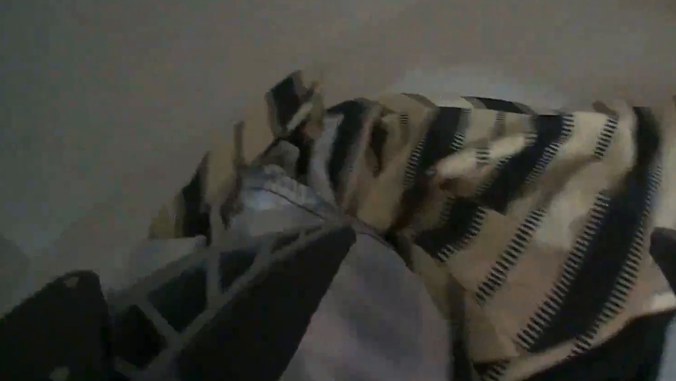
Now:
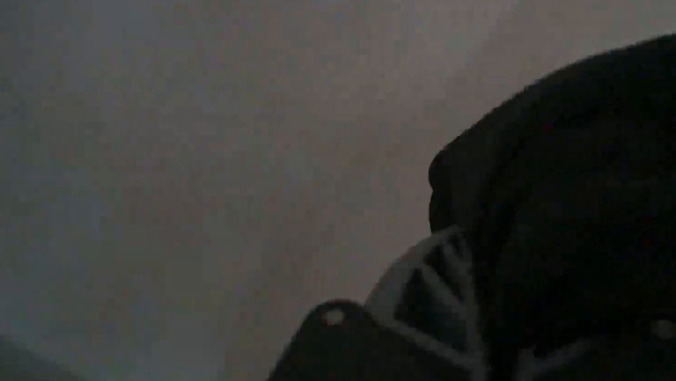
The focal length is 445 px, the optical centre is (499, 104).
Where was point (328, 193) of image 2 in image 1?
[195, 111]
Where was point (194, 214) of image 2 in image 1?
[81, 89]
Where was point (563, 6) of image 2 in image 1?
[437, 21]
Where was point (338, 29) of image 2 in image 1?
out of view
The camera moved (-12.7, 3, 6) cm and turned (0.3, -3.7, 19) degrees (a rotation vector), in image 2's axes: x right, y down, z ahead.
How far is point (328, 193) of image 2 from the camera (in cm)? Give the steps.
Match in image 1: (195, 111)
Lens distortion: too large to triangulate
Depth by eye ≈ 46.1 cm
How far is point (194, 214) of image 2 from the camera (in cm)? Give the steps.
Match in image 1: (81, 89)
Lens distortion: too large to triangulate
Depth by eye ≈ 39.8 cm
